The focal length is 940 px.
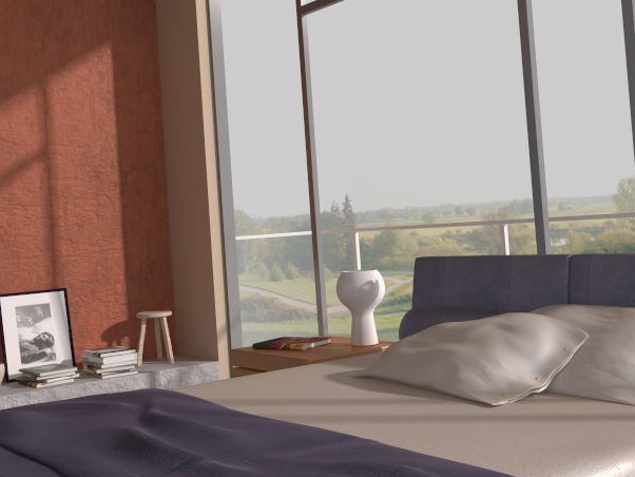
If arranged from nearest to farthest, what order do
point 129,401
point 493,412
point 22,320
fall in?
point 493,412 < point 129,401 < point 22,320

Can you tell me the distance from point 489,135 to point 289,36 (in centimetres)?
551

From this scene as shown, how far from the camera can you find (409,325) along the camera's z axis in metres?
3.88

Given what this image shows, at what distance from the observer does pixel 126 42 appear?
6.50m

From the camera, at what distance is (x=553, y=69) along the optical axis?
74.6 feet

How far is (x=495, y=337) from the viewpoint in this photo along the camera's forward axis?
3.06 m

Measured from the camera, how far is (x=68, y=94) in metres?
6.24

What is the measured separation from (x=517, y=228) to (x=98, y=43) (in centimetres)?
1770

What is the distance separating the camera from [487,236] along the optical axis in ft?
75.2

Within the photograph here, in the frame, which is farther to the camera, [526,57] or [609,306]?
[526,57]

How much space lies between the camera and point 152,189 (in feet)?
21.7

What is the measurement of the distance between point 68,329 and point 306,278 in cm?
1708

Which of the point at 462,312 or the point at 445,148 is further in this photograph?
the point at 445,148

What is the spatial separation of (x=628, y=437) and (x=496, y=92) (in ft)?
69.6

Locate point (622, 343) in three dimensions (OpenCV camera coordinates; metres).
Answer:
(0.92, 0.32, 2.89)

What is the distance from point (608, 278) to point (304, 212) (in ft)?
65.2

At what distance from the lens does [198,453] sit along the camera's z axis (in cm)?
229

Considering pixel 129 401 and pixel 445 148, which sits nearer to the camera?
pixel 129 401

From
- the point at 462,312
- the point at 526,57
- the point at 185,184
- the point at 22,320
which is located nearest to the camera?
the point at 462,312

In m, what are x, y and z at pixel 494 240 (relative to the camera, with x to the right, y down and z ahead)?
(4.28, 0.03, 22.90)

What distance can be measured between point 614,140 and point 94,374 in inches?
753

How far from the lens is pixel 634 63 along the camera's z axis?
371 centimetres

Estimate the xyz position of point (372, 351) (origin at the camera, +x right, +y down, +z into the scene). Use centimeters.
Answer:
(24, 50, 420)
